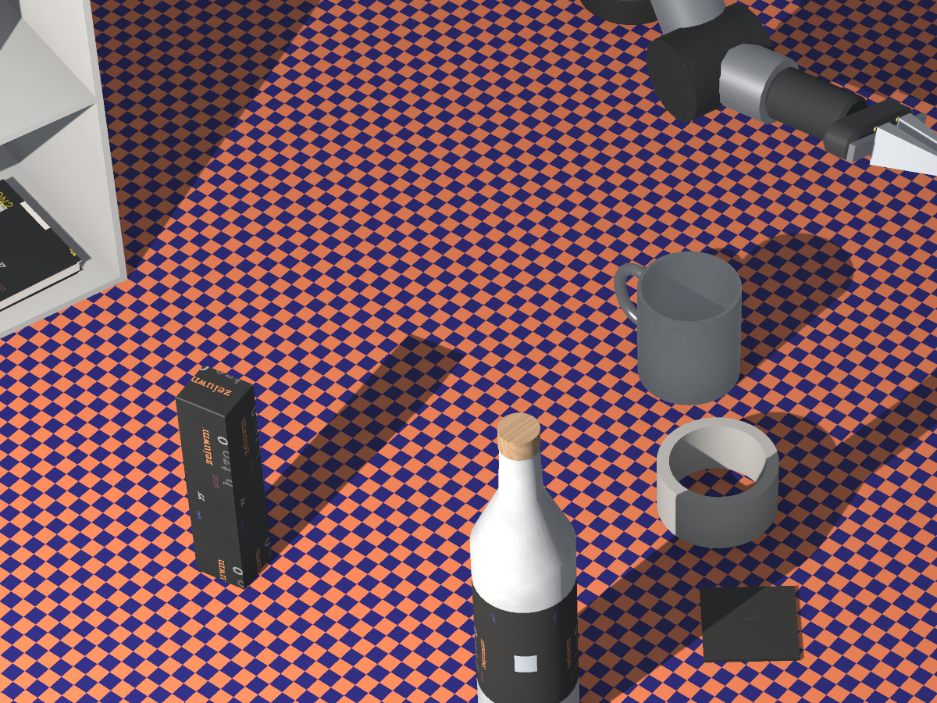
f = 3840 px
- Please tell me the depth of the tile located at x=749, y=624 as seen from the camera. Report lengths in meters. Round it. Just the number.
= 2.9
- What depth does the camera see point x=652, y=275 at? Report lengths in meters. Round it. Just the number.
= 3.1
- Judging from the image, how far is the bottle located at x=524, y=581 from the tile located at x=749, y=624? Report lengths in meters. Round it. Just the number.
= 0.3
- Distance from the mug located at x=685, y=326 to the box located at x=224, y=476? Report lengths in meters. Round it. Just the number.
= 0.4
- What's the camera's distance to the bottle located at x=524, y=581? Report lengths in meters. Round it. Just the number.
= 2.7
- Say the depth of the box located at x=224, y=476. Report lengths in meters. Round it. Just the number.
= 2.9
